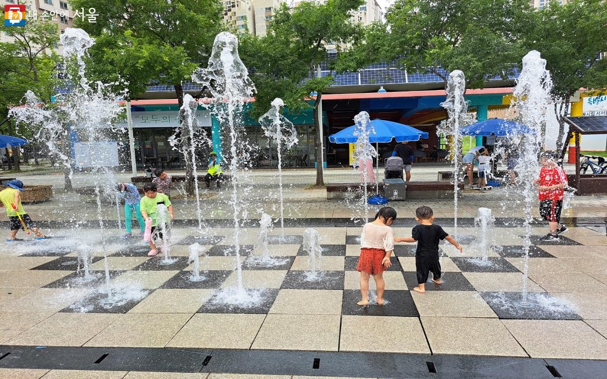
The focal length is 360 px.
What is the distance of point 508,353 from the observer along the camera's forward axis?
323 cm

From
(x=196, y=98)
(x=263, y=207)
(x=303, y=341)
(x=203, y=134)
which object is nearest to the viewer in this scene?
(x=303, y=341)

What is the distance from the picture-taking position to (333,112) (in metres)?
23.8

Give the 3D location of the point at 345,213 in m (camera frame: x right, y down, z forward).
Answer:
(1.10, 0.63, 9.56)

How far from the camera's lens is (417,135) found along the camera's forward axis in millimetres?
10977

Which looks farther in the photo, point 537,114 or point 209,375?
point 537,114

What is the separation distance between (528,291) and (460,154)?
10568 millimetres

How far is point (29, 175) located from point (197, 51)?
1807cm

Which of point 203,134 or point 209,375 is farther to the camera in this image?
point 203,134

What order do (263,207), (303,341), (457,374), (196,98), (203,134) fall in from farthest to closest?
(203,134) > (196,98) > (263,207) > (303,341) > (457,374)

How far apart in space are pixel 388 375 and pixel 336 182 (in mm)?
12993

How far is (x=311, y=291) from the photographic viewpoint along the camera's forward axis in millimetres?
4703

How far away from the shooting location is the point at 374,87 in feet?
70.7

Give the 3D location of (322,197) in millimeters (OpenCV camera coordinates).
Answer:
(648, 278, 12102)

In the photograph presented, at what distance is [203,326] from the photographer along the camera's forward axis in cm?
389

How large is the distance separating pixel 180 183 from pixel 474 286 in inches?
500

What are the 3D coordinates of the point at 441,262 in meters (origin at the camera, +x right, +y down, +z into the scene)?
(2.13, 1.13, 5.63)

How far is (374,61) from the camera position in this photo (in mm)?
12508

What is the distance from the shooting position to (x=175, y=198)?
1295 cm

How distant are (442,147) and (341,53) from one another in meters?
15.4

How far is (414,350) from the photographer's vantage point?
10.9 ft

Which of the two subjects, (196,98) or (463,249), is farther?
(196,98)

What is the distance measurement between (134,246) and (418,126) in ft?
69.6
